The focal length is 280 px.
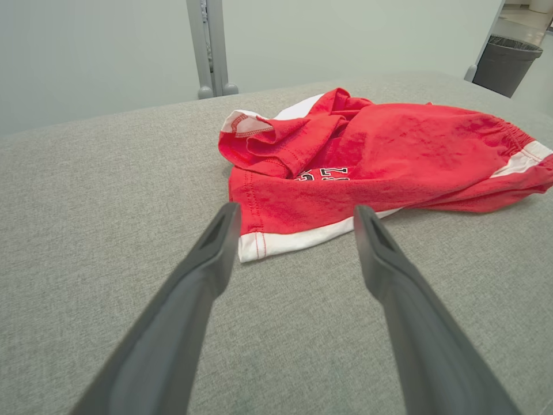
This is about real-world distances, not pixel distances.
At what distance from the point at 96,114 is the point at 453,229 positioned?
0.767 metres

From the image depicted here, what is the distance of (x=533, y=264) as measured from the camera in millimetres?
225

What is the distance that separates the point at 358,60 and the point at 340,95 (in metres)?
0.668

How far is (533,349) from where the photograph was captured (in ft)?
0.612

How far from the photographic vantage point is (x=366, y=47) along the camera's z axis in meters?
0.839

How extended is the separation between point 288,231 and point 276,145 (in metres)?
0.077

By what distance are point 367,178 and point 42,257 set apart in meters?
0.248

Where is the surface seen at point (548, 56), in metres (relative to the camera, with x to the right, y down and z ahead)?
(2.597, -1.447, 2.416)

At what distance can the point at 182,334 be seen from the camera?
0.212 ft

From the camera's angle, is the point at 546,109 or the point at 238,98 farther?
the point at 546,109

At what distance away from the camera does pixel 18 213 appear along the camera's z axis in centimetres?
23.0

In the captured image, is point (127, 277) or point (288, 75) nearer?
point (127, 277)

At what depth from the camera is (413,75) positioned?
0.526 m

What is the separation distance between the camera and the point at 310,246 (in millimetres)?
216

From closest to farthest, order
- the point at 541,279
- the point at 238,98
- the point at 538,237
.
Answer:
the point at 541,279
the point at 538,237
the point at 238,98

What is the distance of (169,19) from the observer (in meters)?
0.611

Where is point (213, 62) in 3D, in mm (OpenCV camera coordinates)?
(-161, -372, 713)

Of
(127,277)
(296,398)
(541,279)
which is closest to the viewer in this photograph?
(296,398)

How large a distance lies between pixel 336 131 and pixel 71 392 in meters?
0.272

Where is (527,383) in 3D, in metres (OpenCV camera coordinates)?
(0.167, 0.117, 0.175)

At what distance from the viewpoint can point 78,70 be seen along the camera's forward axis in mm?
600

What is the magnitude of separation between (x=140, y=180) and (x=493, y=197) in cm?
32.4
